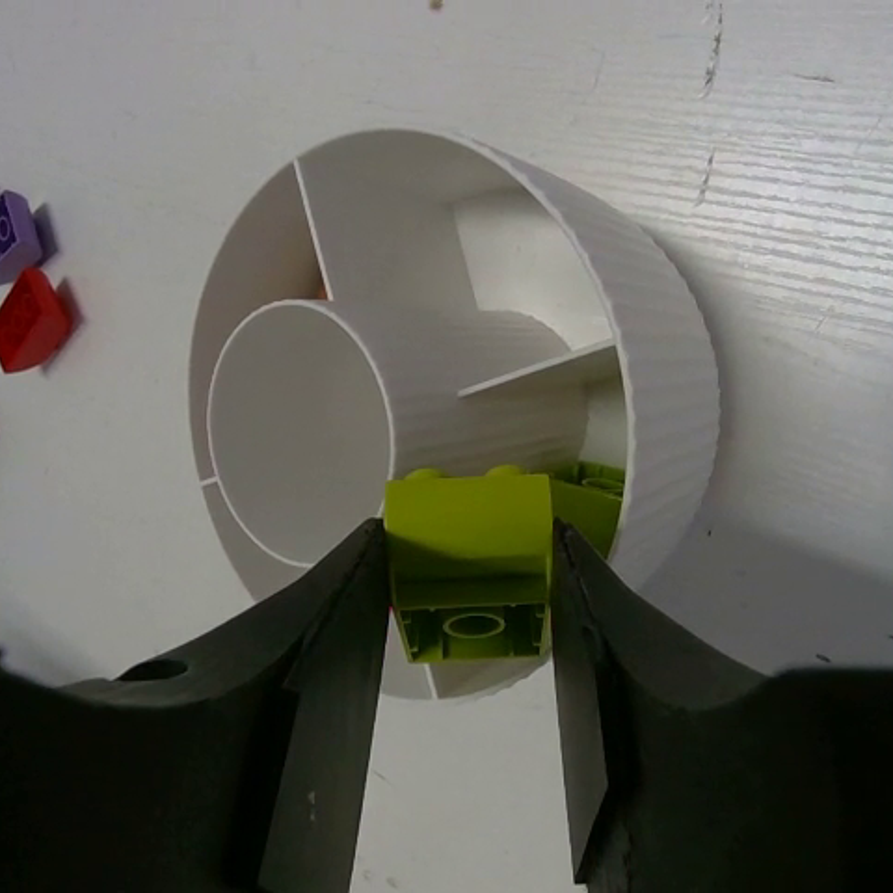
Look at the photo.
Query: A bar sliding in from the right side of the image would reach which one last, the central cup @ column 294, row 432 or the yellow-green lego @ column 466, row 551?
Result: the central cup
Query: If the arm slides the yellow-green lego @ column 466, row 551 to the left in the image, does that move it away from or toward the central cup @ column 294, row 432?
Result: toward
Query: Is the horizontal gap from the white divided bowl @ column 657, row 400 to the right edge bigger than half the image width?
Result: no
